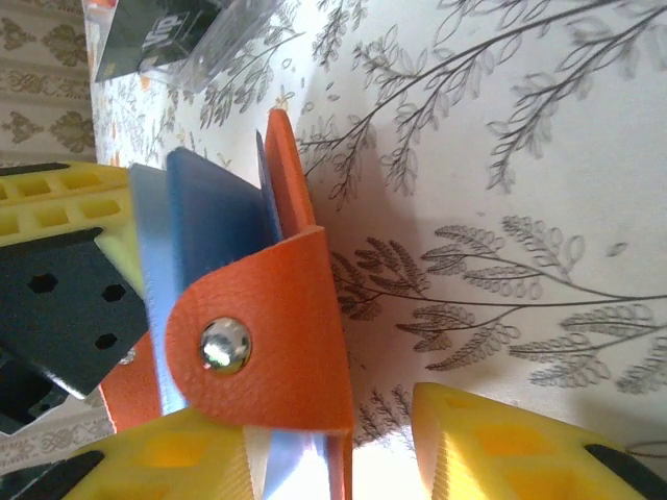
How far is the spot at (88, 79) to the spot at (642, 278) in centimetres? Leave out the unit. 82.4
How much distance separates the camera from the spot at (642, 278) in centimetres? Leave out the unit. 6.6
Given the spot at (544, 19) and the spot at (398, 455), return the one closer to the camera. spot at (544, 19)
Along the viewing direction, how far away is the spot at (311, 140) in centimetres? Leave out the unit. 14.0
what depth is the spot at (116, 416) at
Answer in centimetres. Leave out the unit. 14.8
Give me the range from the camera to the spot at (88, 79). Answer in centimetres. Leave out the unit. 67.7
